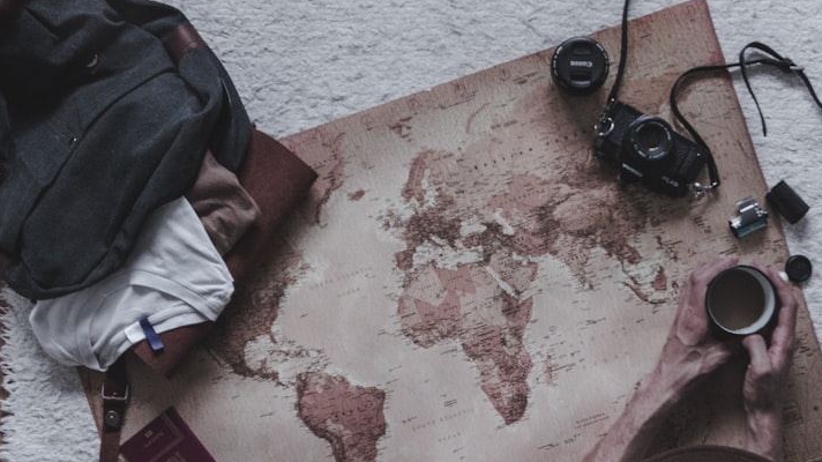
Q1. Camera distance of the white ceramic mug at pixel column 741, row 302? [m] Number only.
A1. 1.63

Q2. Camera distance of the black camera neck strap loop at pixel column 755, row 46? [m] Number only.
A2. 1.66

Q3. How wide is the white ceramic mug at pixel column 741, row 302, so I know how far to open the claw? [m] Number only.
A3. 0.09

